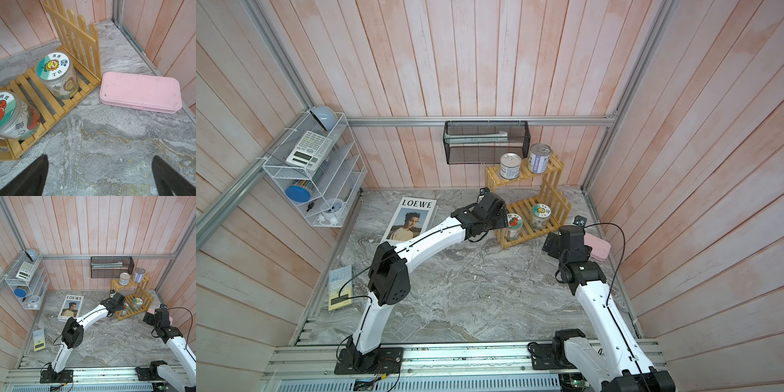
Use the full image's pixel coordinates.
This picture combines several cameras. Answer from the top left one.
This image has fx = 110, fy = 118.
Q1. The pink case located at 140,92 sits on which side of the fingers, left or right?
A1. The answer is right.

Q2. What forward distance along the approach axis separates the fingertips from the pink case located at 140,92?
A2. 8.1 in from the fingertips.

